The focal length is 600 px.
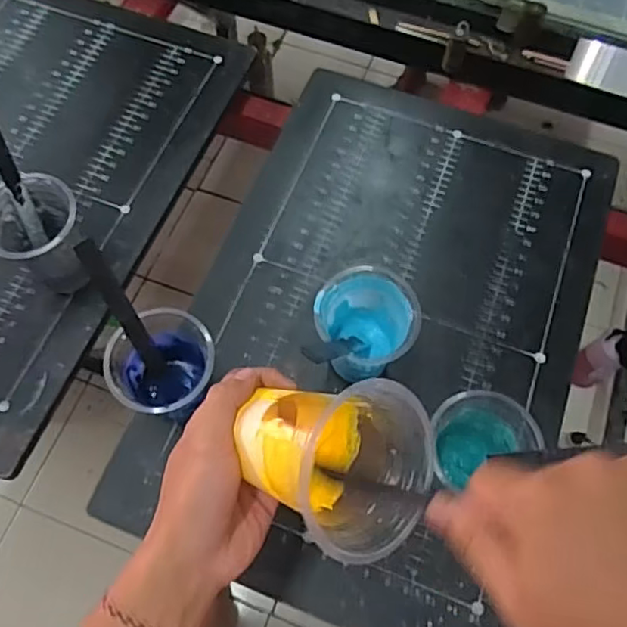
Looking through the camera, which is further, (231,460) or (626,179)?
(626,179)

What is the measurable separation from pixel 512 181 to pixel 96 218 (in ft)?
1.602

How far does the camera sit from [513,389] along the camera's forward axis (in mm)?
614

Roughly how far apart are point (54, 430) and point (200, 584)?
3.884 feet

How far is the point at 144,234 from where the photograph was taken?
0.675 m

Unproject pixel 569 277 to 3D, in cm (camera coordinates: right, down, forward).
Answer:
(28.0, -3.9, 66.4)

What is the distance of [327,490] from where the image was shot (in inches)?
14.42

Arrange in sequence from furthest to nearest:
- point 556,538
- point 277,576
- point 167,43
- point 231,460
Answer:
point 167,43, point 277,576, point 231,460, point 556,538

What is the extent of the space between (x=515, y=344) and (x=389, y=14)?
48.7cm

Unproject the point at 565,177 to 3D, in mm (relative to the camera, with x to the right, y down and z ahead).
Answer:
(298, -161, 715)

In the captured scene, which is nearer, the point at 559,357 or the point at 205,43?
the point at 559,357

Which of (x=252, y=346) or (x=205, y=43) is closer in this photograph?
(x=252, y=346)

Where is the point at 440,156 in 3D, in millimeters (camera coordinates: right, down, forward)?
(153, -189, 728)

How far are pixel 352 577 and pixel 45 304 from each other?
41.5cm

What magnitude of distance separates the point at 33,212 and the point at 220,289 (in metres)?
0.199

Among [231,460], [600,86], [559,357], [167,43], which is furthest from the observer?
[167,43]

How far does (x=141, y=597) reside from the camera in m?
0.327

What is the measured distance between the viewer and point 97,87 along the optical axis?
2.470 ft

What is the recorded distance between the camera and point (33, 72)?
2.484 feet

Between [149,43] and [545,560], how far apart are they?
77.1cm

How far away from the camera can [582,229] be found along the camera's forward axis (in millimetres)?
688

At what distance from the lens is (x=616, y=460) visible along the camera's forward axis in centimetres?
24.0

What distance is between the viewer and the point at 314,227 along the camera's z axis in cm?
68.6
